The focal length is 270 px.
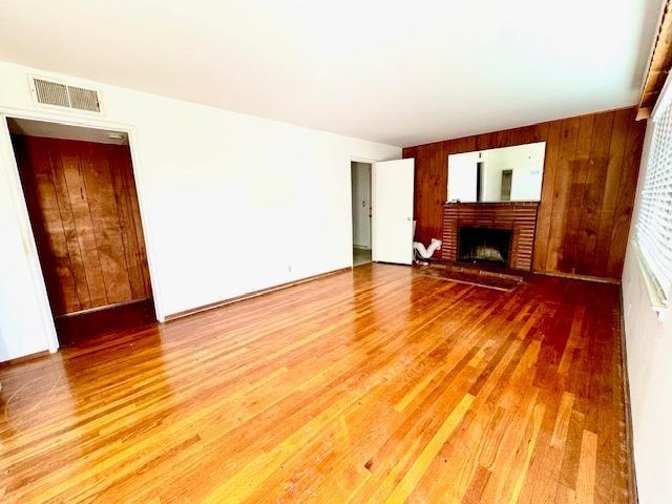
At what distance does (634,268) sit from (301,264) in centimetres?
372

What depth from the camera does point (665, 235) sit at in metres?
1.61

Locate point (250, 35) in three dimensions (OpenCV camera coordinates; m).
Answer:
(-0.56, -1.43, 1.77)

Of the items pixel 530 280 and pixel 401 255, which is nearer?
pixel 530 280

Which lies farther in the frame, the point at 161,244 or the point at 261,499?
the point at 161,244

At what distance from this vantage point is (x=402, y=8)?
1554mm

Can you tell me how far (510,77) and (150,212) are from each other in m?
3.72

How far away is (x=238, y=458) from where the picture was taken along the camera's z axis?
1337mm

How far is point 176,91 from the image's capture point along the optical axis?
263 cm

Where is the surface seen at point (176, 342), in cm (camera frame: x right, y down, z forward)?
(-148, 85, 251)

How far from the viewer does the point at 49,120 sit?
2260 mm

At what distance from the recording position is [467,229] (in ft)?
16.5

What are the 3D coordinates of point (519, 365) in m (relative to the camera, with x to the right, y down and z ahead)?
(1.36, 0.85, 2.00)

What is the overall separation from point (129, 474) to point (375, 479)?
3.77ft

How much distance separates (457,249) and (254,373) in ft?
14.4

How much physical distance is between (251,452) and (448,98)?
3540mm

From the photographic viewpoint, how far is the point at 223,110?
314 cm

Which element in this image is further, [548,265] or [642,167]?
[548,265]

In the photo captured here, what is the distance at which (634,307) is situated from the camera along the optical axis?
210cm

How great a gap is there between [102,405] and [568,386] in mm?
3025

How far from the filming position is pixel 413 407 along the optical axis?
163cm

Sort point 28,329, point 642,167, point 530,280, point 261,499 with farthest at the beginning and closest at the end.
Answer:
point 530,280
point 642,167
point 28,329
point 261,499

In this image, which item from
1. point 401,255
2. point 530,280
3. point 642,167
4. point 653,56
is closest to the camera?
point 653,56
